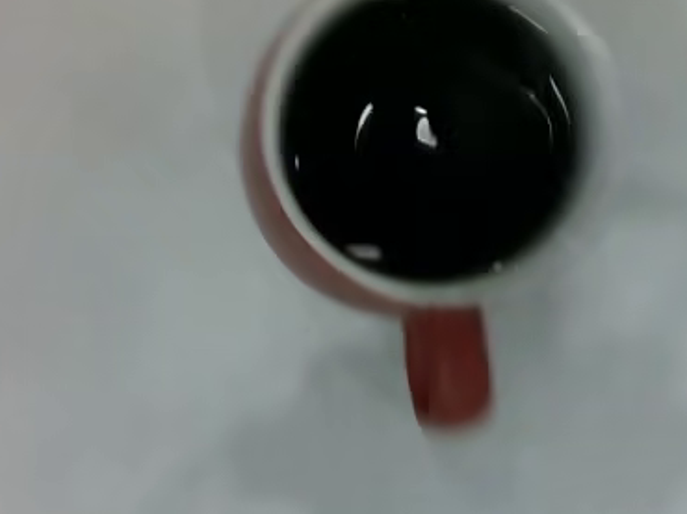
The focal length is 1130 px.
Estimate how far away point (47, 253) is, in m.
0.352
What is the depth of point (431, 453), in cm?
37.8
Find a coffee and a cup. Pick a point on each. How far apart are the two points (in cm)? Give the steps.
Coffee: pixel (431, 115), depth ≈ 31.8 cm
Cup: pixel (448, 362), depth ≈ 32.0 cm
Gap in the image plane ≈ 7.0 cm
Depth gap = 32.0 - 31.8 = 0.2 cm
Total distance = √(gap in the image plane² + depth gap²) = √(7.0² + 0.2²) = 7.0 cm
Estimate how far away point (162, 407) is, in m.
0.363
